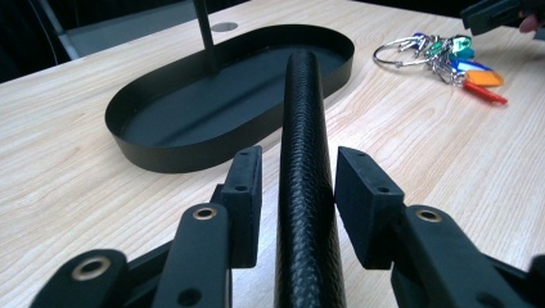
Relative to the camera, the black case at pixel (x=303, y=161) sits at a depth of 0.103 meters.
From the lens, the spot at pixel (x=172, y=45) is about 0.448 meters away.
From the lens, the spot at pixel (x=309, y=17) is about 0.509 meters away.
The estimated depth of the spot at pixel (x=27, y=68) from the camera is 1.402 meters.
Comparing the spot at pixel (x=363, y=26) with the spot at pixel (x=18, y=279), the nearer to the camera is the spot at pixel (x=18, y=279).
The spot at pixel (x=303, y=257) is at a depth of 0.075 meters.
